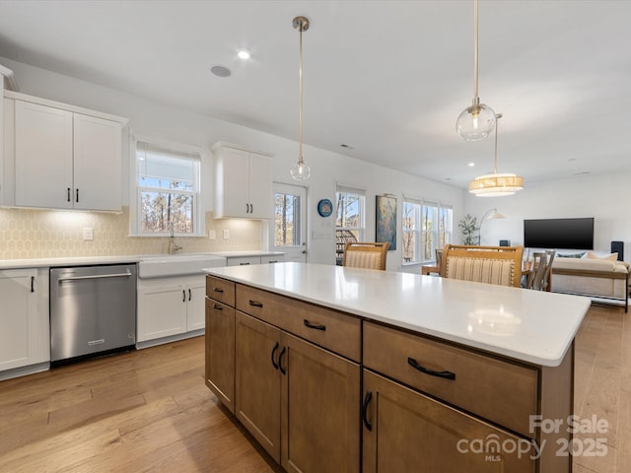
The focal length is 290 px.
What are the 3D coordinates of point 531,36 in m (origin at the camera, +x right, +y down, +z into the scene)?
(1.70, -1.57, 2.29)

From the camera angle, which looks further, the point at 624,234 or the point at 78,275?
the point at 624,234

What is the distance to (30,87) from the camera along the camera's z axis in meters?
2.79

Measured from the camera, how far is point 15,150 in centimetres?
252

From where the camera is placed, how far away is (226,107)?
11.9 feet

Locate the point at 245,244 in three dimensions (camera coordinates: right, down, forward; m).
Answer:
(-1.04, 0.13, 4.33)

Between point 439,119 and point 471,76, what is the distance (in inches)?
42.4

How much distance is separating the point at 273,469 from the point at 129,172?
3302 millimetres

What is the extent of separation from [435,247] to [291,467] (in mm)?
7874

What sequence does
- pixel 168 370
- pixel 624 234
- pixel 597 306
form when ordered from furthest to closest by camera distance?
1. pixel 624 234
2. pixel 597 306
3. pixel 168 370

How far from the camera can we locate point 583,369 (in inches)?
104

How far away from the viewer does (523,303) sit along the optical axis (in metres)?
1.13

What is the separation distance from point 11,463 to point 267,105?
362 cm

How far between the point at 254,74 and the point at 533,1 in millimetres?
2266

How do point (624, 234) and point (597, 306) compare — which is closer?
point (597, 306)

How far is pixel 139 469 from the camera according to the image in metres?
1.50

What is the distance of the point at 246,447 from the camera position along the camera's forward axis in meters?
1.65

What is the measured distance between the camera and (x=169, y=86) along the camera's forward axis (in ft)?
10.2

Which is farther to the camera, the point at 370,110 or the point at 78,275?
the point at 370,110

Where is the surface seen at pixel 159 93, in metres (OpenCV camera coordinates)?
(-1.77, -1.62, 3.28)

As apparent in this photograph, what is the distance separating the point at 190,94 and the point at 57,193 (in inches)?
65.9

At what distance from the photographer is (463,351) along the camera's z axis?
2.53 feet

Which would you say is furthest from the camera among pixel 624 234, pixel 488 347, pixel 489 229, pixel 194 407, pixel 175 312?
pixel 489 229
